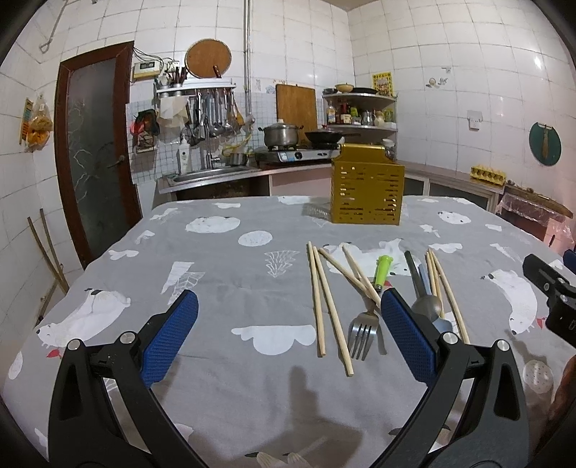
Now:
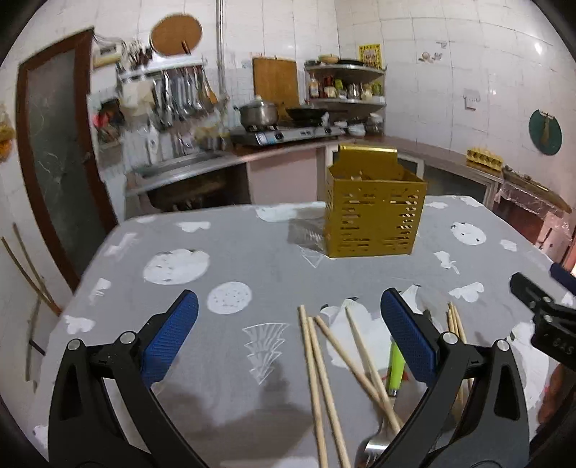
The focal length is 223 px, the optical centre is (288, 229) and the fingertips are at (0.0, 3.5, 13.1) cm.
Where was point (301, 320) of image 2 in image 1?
[308, 249]
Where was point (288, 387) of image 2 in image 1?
[296, 281]
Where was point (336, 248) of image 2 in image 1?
[338, 216]
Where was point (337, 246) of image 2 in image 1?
[338, 214]
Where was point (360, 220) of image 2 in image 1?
[354, 193]
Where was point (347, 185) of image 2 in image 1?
[343, 165]
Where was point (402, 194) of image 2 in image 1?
[386, 173]
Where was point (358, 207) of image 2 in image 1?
[353, 182]
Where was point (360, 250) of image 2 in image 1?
[356, 218]
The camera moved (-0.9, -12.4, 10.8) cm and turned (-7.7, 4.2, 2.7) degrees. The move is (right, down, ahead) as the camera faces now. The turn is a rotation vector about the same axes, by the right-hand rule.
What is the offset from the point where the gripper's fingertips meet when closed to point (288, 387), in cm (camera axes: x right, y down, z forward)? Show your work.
Match in image 1: (296, 281)
Lens distortion: too large to triangulate
Estimated depth ~ 17.6 cm
Right of the camera ~ 0.1 cm
Down from the camera ~ 15.2 cm
Offset = (right, down, depth) - fingertips = (0.1, 15.2, 17.6) - (0.0, 3.5, 13.1) = (0.1, 11.7, 4.5) cm
Would the fingertips close on that exact spot? no
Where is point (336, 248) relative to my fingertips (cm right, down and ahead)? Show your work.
Match in image 1: (338, 216)
Lens distortion: small
With the camera's turn undone = (338, 216) rotated by (7.7, -4.2, -2.7) degrees = (320, 184)
Shift in y = 184 - 248 = -64 px
Pixels from centre = 184 - 229 = -45 px
Depth = (focal length * move down - pixels from centre * move ahead) / shift = (223 * (-12.4) - (-45) * 10.8) / (-64) = (-2765.2 - (-486)) / (-64) = -2279.2 / (-64) = 35.6 cm
Right of the camera ~ 7.8 cm
Down from the camera ~ 3.1 cm
Offset = (right, down, depth) - fingertips = (7.8, 3.1, 35.6) - (0.0, 3.5, 13.1) = (7.8, -0.4, 22.5) cm
Would the fingertips close on that exact spot? no
